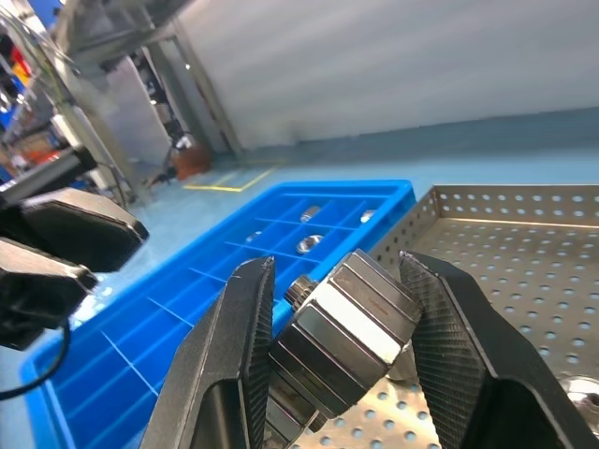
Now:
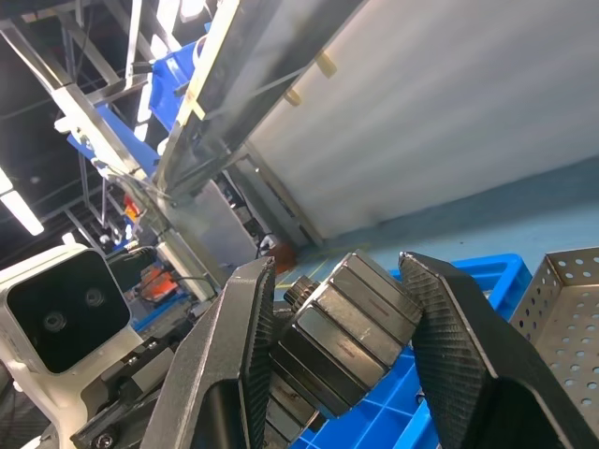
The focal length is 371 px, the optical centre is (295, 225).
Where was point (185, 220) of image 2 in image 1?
[89, 94]
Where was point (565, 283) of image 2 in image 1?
[441, 215]
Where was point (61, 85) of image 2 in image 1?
out of view
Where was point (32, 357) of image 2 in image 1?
out of view
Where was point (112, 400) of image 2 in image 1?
out of view
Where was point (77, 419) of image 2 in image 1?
out of view
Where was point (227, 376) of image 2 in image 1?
on the gripper
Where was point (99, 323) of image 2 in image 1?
out of view
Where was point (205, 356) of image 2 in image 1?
on the gripper
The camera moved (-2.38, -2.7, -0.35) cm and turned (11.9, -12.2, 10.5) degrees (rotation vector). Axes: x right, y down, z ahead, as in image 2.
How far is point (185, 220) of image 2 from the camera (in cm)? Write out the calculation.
Match in image 1: (89, 94)
Lens distortion: small
With the camera's turn undone = (89, 94) rotated by (-11.9, 12.2, -10.5) degrees = (177, 211)
Shift in y = 211 - 220 = -9 px, too small to triangulate
Depth ~ 100.6 cm
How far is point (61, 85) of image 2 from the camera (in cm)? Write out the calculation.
Match in image 1: out of view, so can't triangulate
Depth ~ 85.7 cm
